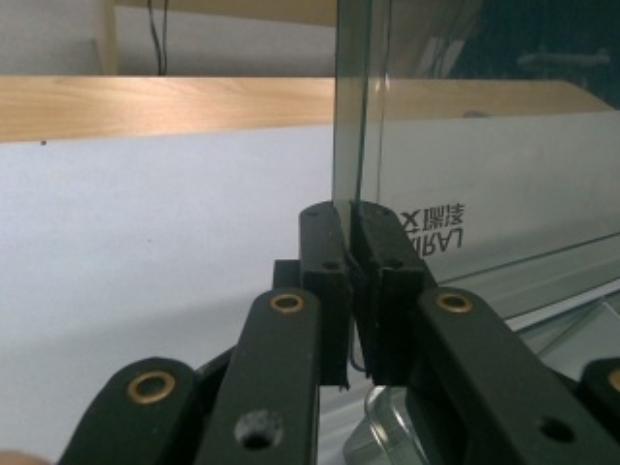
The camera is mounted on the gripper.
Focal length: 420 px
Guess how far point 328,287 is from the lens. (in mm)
79 mm.

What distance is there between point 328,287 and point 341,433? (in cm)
7.6 cm.

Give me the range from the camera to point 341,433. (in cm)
13.3 cm.

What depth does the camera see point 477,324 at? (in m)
0.067 m.

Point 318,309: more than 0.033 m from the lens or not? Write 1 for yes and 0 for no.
1

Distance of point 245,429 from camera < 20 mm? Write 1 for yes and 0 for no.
0

